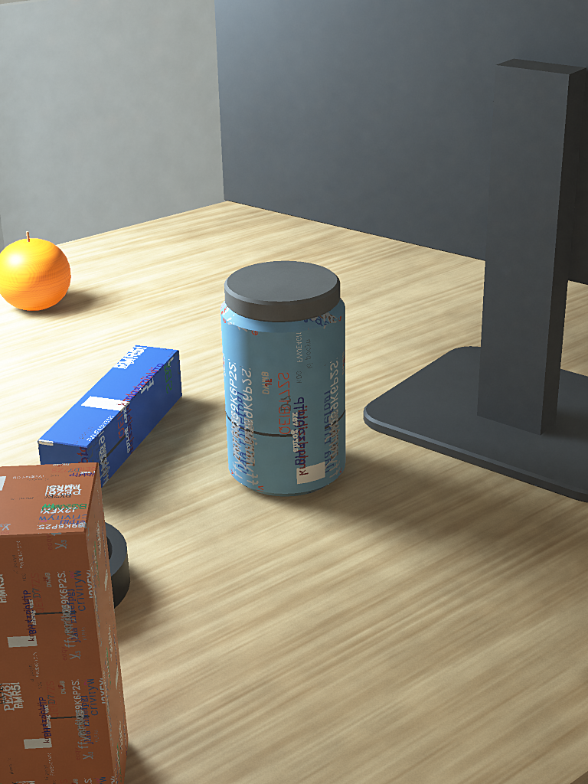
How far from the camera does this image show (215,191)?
292.8 centimetres

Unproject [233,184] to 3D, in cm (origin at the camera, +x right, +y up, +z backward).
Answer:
(-5.3, 18.0, -105.8)

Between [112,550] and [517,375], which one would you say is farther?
[517,375]

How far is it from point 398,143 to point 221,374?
253 millimetres

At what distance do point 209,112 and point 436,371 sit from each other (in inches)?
76.83

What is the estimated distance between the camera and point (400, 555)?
2.621 feet

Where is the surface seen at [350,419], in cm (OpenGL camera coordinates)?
(4.5, -2.2, -97.0)

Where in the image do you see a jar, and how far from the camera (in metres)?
(284, 377), 0.818 metres

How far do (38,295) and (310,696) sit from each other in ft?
1.956

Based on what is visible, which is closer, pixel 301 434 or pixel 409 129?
pixel 301 434

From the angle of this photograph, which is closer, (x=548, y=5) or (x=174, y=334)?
(x=548, y=5)

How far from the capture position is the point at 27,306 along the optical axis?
116.1cm

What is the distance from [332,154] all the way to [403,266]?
0.309 m

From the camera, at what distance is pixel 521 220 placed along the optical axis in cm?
86.1

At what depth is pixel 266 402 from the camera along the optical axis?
82.9 cm

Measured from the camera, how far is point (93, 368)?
106.4cm

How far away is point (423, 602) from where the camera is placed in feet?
2.471

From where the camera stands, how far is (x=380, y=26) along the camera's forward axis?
906 millimetres
